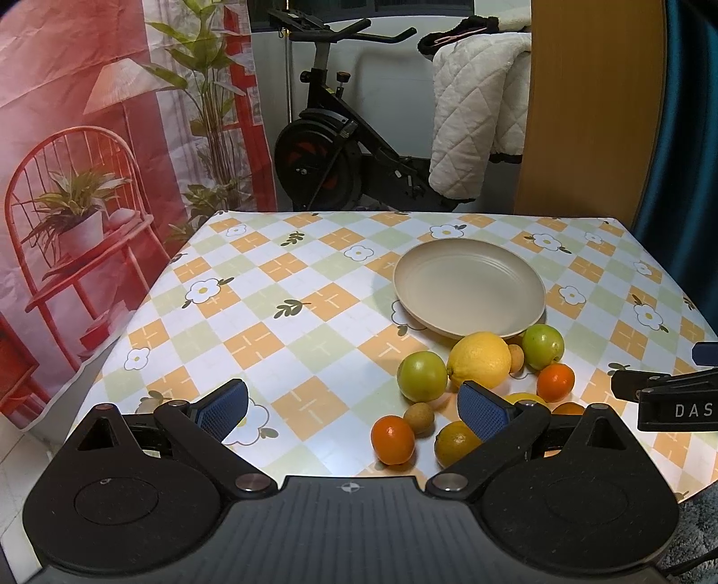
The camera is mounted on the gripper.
**Depth comparison between the spot at 387,94 and the orange located at 393,439: which is farther?**
the spot at 387,94

**is the spot at 294,420 behind the spot at 293,147 depth-wise
Yes or no?**
no

**Work out whether the spot at 637,268 or the spot at 156,53 is the more distant one.**
the spot at 156,53

**how far away is the spot at 426,289 from the camera in this shot**
about 425 mm

